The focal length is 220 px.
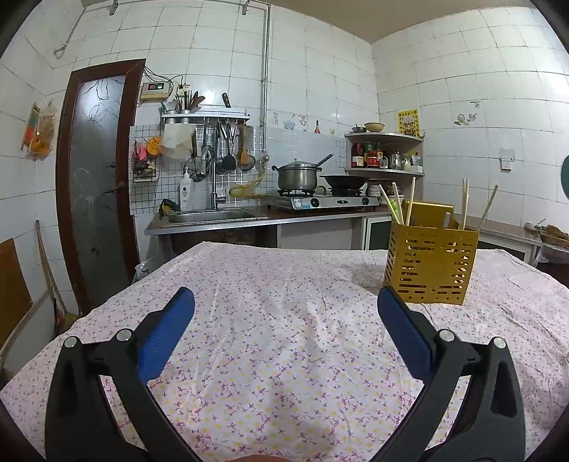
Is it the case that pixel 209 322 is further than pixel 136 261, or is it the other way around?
pixel 136 261

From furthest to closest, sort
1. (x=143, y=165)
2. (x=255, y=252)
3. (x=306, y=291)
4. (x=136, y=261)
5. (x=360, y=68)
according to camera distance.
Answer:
1. (x=360, y=68)
2. (x=136, y=261)
3. (x=143, y=165)
4. (x=255, y=252)
5. (x=306, y=291)

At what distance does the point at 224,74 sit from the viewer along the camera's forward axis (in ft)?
4.27

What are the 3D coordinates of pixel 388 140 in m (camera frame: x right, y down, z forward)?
(0.974, -0.838, 1.785)

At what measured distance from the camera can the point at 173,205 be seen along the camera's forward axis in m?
1.25

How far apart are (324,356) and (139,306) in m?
0.27

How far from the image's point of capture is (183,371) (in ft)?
0.59

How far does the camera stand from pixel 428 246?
0.959 feet

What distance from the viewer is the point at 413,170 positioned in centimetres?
170.0

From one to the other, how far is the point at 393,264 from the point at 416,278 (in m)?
0.05

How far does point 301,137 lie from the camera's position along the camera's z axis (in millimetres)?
1689

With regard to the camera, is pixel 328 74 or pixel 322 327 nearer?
pixel 322 327

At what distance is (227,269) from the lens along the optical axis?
17.54 inches

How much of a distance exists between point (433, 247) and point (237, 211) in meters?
1.17

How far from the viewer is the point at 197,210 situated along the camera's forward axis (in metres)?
1.36

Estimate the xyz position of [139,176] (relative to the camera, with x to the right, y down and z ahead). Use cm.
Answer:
(-83.7, -31.2, 105.9)

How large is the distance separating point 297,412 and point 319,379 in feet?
0.16

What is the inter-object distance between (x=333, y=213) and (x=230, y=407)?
3.891 ft

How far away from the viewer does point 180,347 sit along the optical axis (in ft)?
0.71

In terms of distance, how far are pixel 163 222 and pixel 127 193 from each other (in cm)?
53.5

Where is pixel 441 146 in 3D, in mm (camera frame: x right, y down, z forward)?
(1392, -741, 1496)

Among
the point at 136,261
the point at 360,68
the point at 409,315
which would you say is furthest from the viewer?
the point at 360,68
